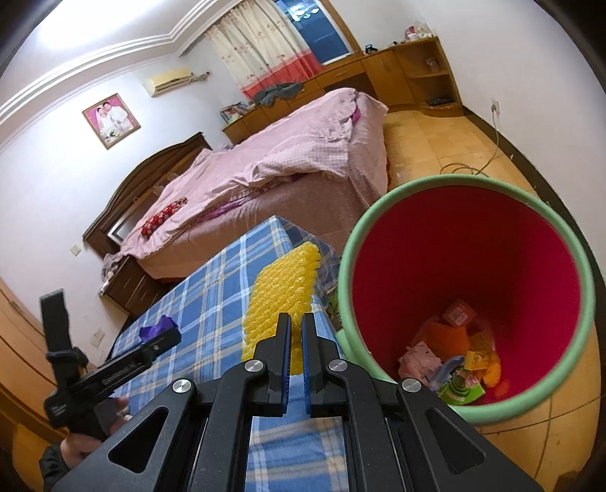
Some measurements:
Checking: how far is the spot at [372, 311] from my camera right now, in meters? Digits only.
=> 0.236
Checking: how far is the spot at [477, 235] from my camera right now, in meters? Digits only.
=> 0.228
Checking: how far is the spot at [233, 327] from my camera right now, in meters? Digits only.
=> 0.280
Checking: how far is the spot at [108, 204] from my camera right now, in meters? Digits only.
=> 1.697
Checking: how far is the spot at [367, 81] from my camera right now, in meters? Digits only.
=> 2.170
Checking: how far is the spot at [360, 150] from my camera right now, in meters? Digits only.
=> 0.797
